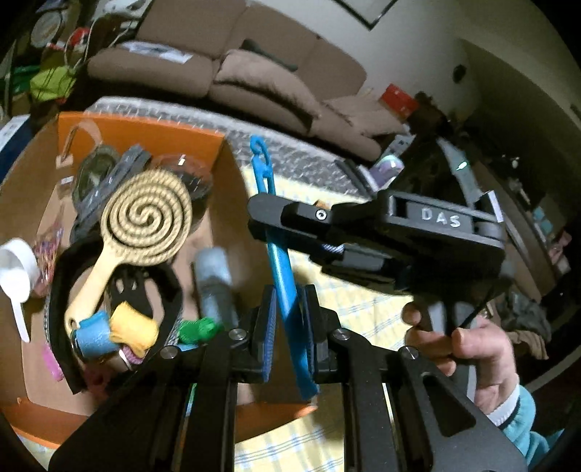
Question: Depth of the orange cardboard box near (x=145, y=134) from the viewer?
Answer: The camera is 8.0 in from the orange cardboard box near (x=145, y=134).

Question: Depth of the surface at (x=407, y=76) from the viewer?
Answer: The camera is 68.9 in from the surface at (x=407, y=76).

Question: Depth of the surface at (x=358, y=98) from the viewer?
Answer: The camera is 60.5 in from the surface at (x=358, y=98).

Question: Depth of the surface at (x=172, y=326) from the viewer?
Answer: The camera is 5.5 in from the surface at (x=172, y=326).

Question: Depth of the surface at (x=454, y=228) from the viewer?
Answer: The camera is 3.2 in from the surface at (x=454, y=228).

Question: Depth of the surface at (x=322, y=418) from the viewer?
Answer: The camera is 7.1 in from the surface at (x=322, y=418).

